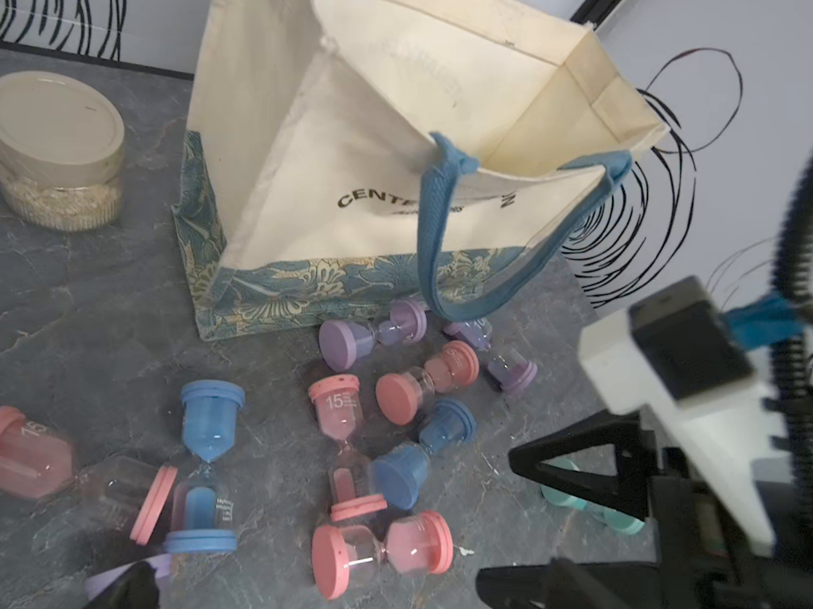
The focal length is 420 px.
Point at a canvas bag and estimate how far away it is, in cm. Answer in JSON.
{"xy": [310, 237], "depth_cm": 27.4}
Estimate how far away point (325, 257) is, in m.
0.301
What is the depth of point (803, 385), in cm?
14.6
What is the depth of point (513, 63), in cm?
36.0
